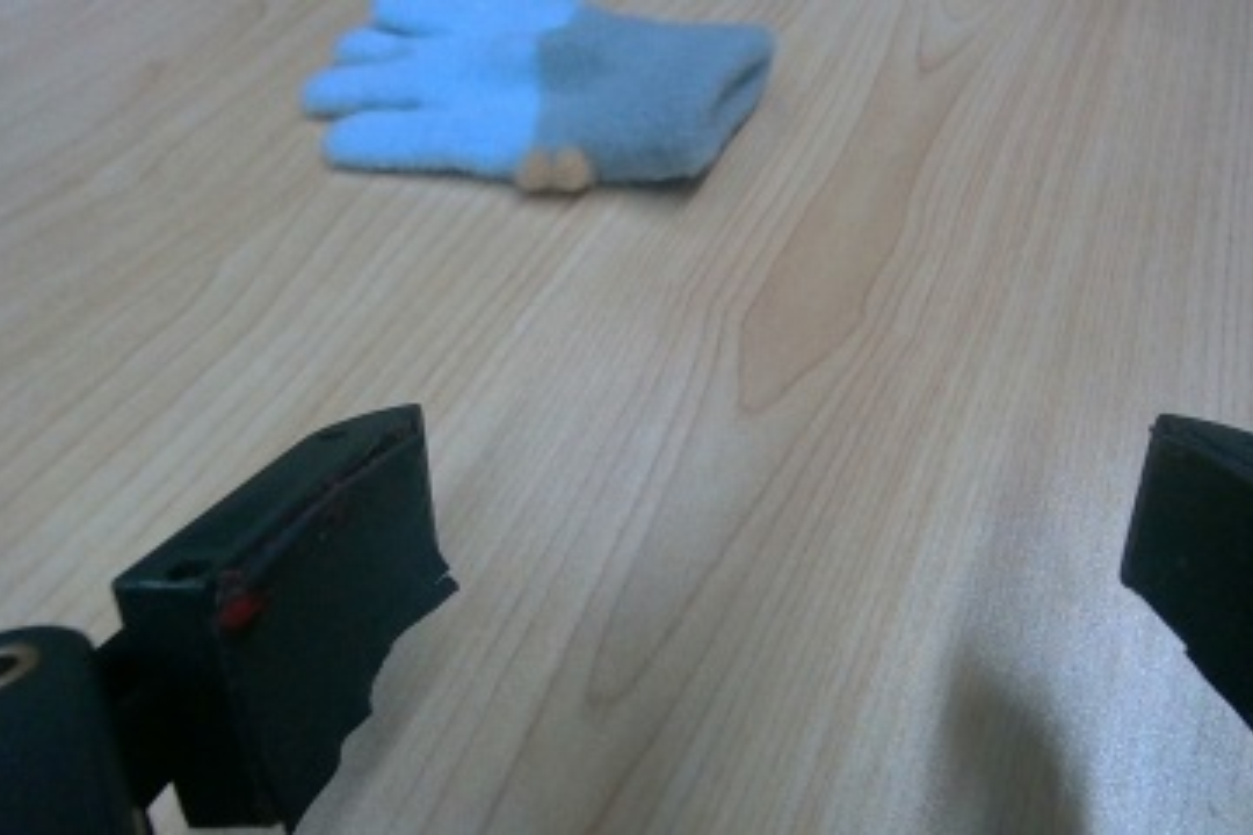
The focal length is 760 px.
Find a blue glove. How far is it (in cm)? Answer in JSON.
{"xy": [548, 95], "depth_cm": 19.0}
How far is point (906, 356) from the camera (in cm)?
15.0
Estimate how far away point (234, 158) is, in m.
0.203
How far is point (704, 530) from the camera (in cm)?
12.9
